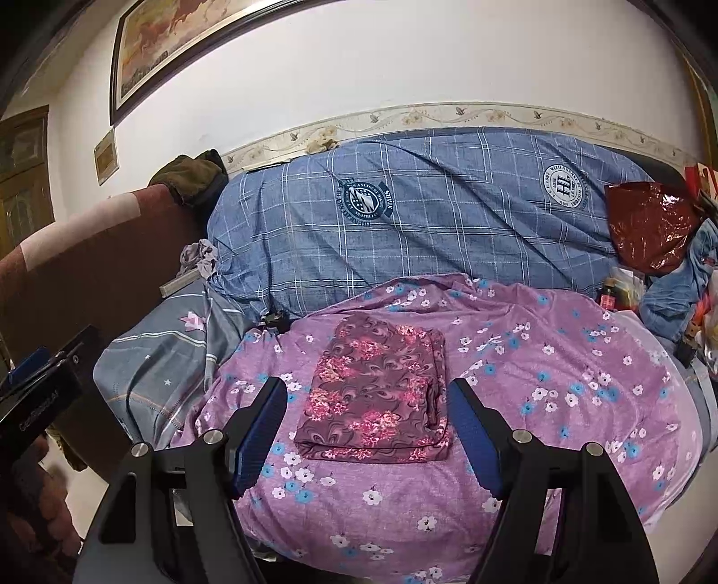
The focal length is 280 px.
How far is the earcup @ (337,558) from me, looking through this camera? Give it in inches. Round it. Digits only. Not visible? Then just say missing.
missing
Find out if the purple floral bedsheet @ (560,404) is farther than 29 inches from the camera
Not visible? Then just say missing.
no
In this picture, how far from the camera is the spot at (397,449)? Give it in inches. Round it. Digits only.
13
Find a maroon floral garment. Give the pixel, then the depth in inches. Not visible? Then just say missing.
(377,395), 16 inches
